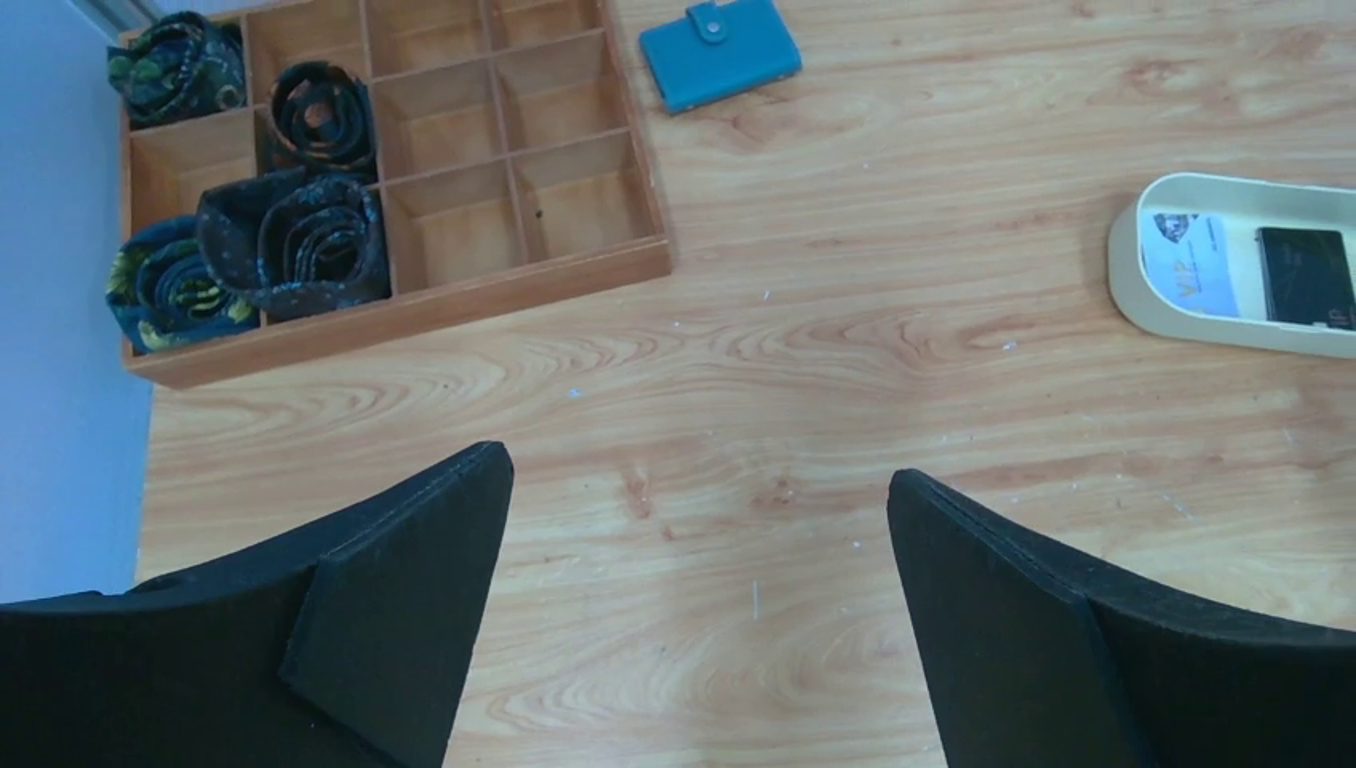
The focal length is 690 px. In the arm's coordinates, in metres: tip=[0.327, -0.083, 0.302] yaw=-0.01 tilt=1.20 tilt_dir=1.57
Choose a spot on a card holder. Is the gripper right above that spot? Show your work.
Card holder: pixel (718, 52)
Going straight down, the gripper lands at: (706, 574)
Error right in the picture ~ 0.005 m
Error up in the picture ~ 0.371 m
Picture right, in the arm's axes = (cos(yaw), sin(yaw)) = (cos(-0.01), sin(-0.01)) = (1.000, -0.010)
Picture up, in the arm's axes = (-sin(yaw), cos(yaw)) = (0.010, 1.000)
Move = error right * picture right + error up * picture up = 0.005 * (1.000, -0.010) + 0.371 * (0.010, 1.000) = (0.009, 0.371) m
Goal = tip + move = (0.327, -0.083) + (0.009, 0.371) = (0.336, 0.288) m
Length of the move = sqrt(0.009**2 + 0.371**2) = 0.371 m
Lined up (within 0.02 m)? 0.371 >= 0.02, so no
